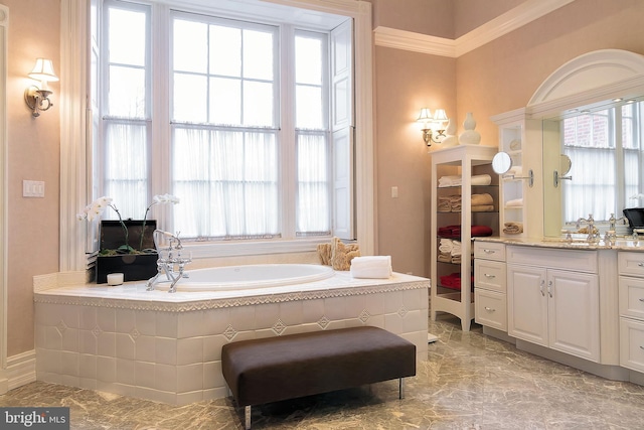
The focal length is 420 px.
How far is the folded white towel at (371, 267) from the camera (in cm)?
295.9
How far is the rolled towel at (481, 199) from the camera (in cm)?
383.0
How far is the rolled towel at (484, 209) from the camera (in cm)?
383.4
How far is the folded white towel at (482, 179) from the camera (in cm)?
380.5
